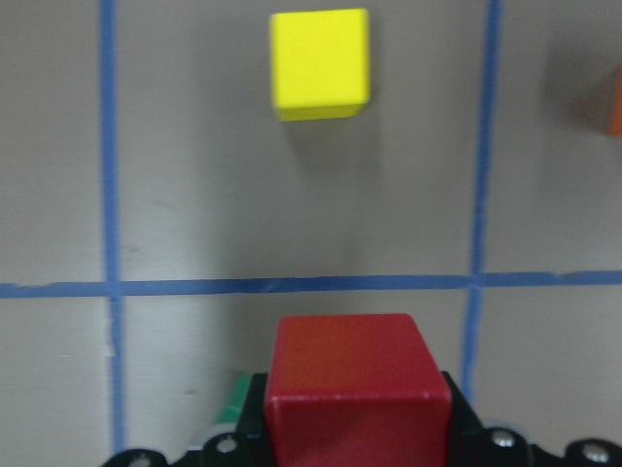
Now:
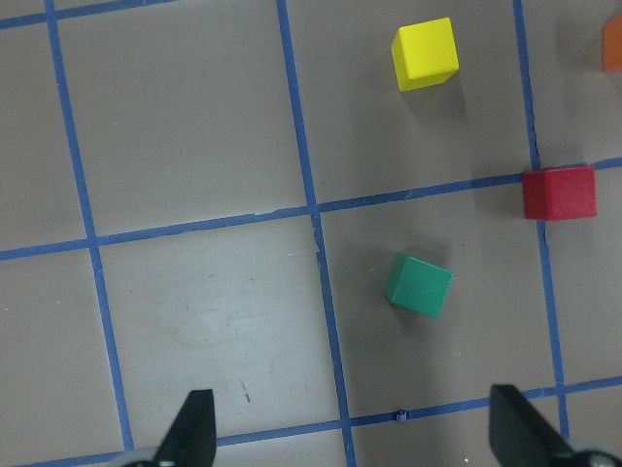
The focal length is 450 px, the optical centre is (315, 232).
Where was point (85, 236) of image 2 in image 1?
out of view
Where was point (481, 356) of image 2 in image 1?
out of view
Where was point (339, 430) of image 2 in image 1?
out of view
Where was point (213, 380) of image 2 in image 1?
out of view
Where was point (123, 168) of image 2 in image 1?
out of view
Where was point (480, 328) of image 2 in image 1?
out of view
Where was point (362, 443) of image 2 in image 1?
out of view
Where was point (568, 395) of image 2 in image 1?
out of view
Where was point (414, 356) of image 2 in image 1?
out of view
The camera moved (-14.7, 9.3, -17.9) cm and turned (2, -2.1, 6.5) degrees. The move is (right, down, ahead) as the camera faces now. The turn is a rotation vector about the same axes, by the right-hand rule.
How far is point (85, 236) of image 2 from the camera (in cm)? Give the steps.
In image 1: out of view, so can't triangulate
Depth by eye ≈ 48.5 cm
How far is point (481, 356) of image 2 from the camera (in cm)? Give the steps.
In image 1: out of view, so can't triangulate
Depth by eye ≈ 49.6 cm
